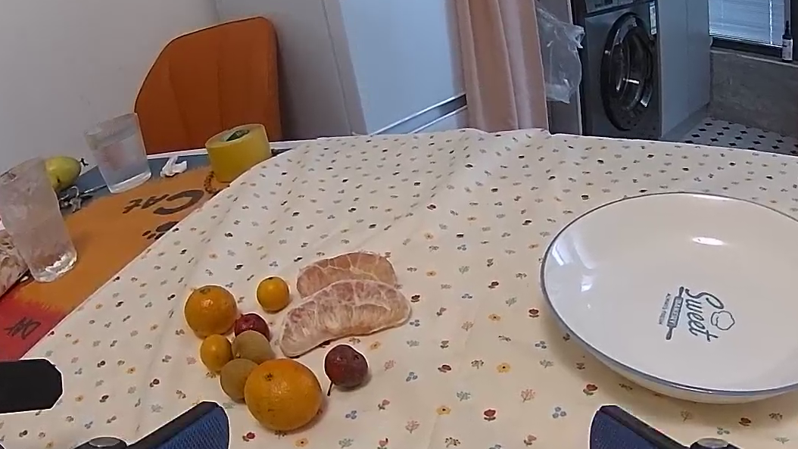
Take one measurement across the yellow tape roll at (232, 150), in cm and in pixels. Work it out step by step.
Physical size ≈ 7.8 cm
Opposite edges: (210, 163), (268, 140)
Size in the image = √((268 − 210)² + (163 − 140)²) = 62 px
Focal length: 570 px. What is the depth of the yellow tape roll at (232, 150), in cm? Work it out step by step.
Depth = focal length × physical size ÷ size in the image = 570 × 7.8 ÷ 62 = 71.7 cm
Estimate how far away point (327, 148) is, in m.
0.703
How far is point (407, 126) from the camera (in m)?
1.252
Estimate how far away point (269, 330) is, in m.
0.384
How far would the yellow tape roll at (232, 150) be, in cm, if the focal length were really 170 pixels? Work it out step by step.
Depth = focal length × physical size ÷ size in the image = 170 × 7.8 ÷ 62 = 21.4 cm
